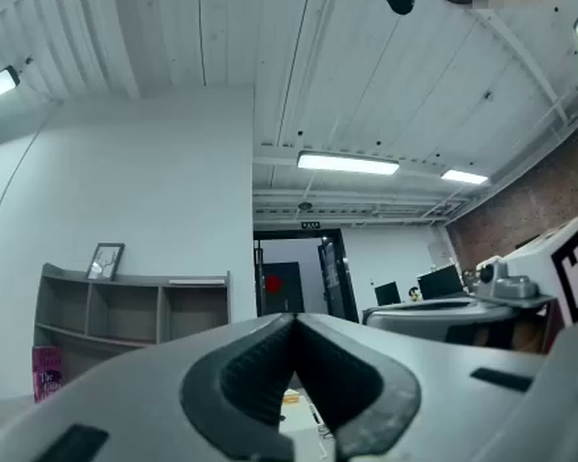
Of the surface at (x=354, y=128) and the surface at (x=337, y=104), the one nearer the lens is the surface at (x=337, y=104).
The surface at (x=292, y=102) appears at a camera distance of 1.6 metres.
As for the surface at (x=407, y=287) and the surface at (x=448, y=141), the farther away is the surface at (x=407, y=287).
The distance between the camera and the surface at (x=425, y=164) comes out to 2.6 metres.
